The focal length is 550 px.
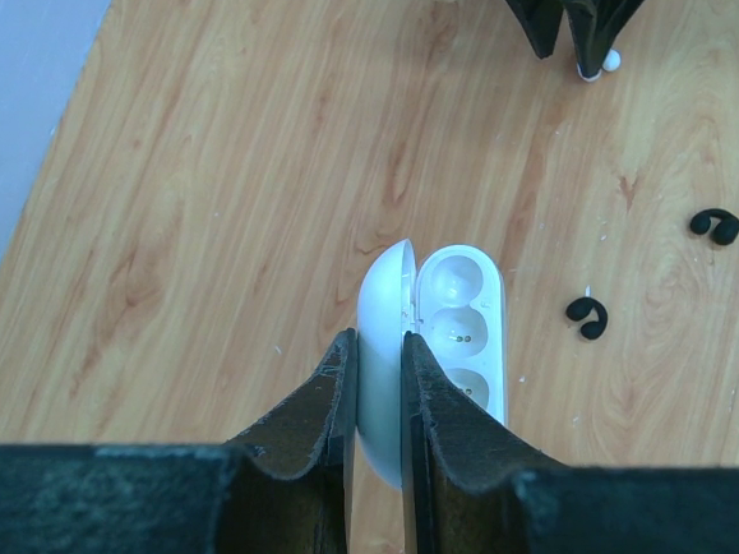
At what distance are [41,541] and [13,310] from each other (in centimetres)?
54.6

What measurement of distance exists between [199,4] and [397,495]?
0.46 meters

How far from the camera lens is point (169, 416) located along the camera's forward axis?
0.42 metres

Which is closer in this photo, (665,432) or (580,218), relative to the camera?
(665,432)

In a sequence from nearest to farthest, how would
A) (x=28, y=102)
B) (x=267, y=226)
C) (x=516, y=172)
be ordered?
(x=516, y=172) < (x=267, y=226) < (x=28, y=102)

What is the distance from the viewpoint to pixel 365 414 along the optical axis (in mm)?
133

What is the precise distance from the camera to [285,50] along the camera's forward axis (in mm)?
469

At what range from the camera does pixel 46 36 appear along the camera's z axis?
0.50 meters

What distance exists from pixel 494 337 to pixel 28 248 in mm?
494

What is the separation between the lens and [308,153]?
439mm

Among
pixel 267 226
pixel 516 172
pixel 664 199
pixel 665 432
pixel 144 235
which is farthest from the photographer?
pixel 144 235

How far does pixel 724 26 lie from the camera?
1.200 feet

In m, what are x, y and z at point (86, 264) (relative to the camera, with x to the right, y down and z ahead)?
(-0.243, -0.010, 0.479)

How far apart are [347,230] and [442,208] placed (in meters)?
0.07

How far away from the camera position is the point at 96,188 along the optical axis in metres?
0.49

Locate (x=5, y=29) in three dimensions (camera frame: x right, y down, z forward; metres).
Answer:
(-0.304, -0.207, 0.467)

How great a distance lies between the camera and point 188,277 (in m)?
0.45

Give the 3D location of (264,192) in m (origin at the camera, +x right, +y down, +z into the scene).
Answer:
(-0.083, -0.068, 0.443)

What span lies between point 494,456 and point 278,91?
43.8cm

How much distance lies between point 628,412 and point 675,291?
81 mm

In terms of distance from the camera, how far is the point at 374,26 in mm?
449

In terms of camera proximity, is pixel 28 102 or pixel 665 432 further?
pixel 28 102
